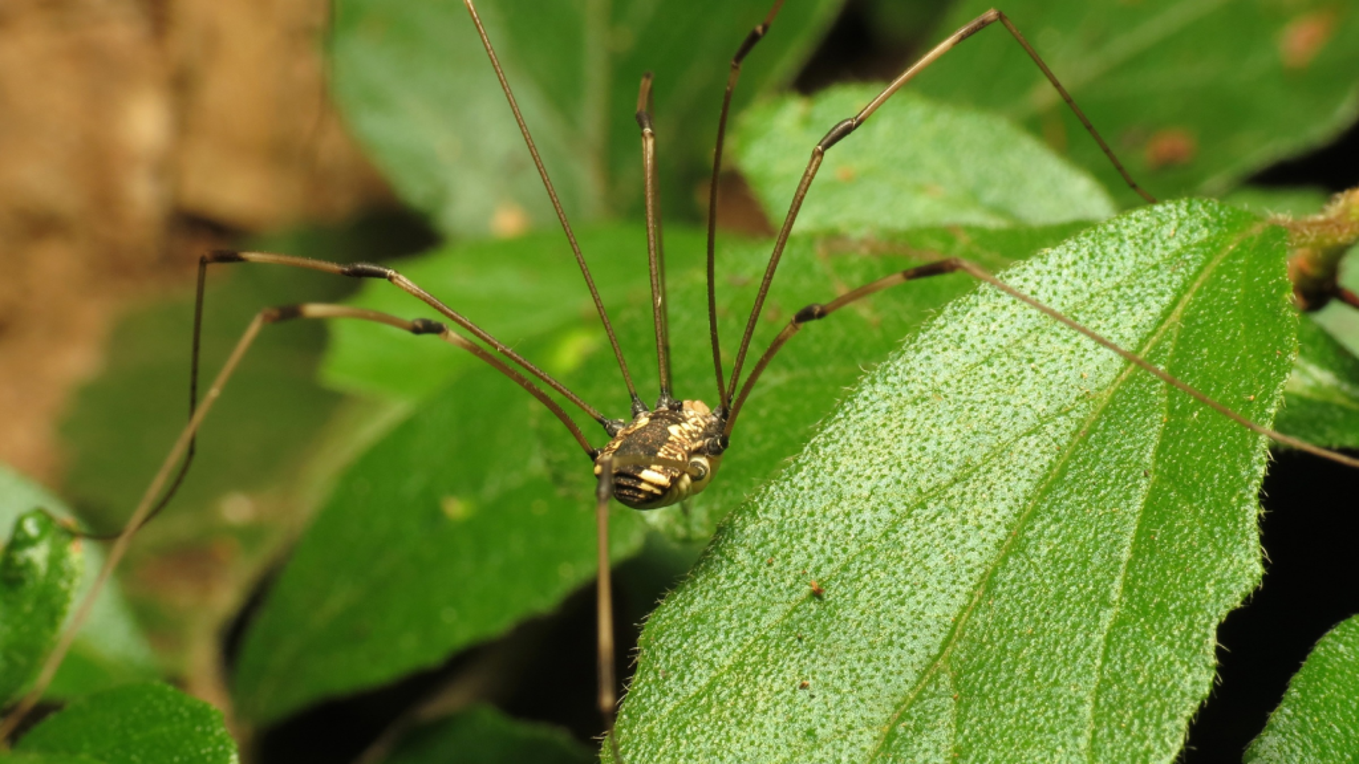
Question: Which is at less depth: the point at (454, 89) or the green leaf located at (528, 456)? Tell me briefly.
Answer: It looks like the green leaf located at (528, 456) is nearer.

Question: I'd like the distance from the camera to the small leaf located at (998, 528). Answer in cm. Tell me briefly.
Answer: 4.4 cm.

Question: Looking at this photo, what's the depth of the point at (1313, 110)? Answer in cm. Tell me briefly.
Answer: It's about 6.7 cm away.

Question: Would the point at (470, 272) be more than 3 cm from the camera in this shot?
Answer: yep

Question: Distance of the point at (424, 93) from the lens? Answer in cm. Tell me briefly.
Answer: It's roughly 8.3 cm from the lens.

